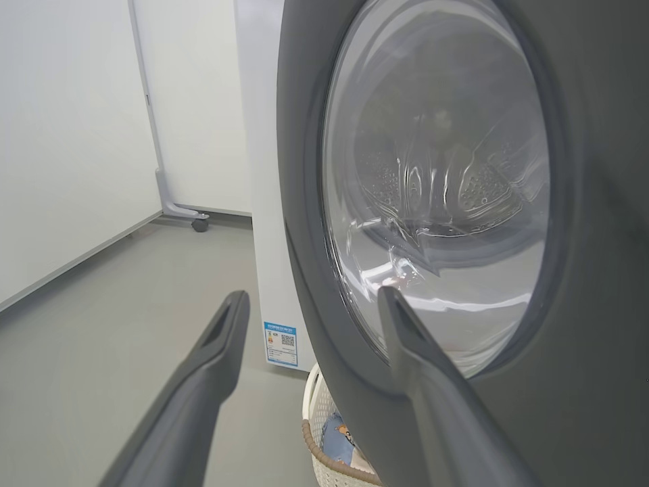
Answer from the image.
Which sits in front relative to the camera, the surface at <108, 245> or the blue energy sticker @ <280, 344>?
The blue energy sticker @ <280, 344>.
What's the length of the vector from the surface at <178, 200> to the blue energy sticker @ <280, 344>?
908 millimetres.
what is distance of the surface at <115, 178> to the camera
1050 millimetres.
